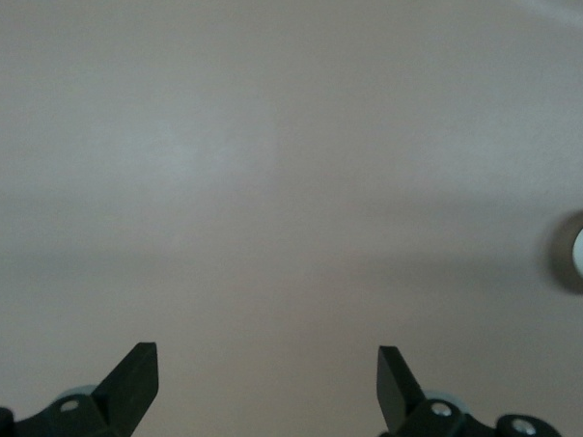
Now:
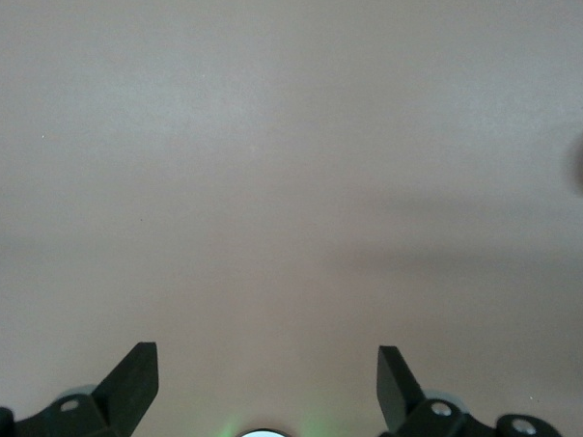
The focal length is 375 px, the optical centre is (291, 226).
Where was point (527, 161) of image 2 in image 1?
[487, 252]
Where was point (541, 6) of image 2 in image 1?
[489, 82]
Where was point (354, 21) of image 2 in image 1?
[281, 101]
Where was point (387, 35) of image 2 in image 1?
[318, 115]
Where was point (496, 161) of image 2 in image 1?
[451, 252]
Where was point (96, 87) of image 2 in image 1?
[3, 174]
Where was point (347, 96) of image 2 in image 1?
[276, 182]
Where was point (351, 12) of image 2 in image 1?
[277, 91]
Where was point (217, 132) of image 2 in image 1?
[134, 222]
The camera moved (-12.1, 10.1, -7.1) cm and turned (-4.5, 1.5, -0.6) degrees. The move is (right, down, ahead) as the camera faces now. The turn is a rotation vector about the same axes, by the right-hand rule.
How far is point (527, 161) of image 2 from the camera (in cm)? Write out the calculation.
Same point in image 1: (487, 252)
Lens distortion: small
With the camera's turn undone = (487, 252) rotated by (4.5, -1.5, 0.6) degrees = (474, 224)
Parallax in y = 224 - 161 = 63 px
Pixels from centre = 224 - 226 = -2 px
Depth = (focal length × move down - pixels from centre × move ahead) / parallax = (375 × 10.1 - (-2) × (-7.1)) / 63 = (3787.5 - 14.2) / 63 = 3773.3 / 63 = 59.9 cm
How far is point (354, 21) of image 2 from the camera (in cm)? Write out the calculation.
Same point in image 1: (281, 101)
Lens distortion: small
With the camera's turn undone = (281, 101) rotated by (4.5, -1.5, 0.6) degrees = (272, 67)
Parallax in x = 272 - 354 = -82 px
Pixels from centre = 272 - 291 = -19 px
Depth = (focal length × move right - pixels from centre × move ahead) / parallax = (375 × (-12.1) - (-19) × (-7.1)) / (-82) = (-4537.5 - 134.9) / (-82) = -4672.4 / (-82) = 57.0 cm
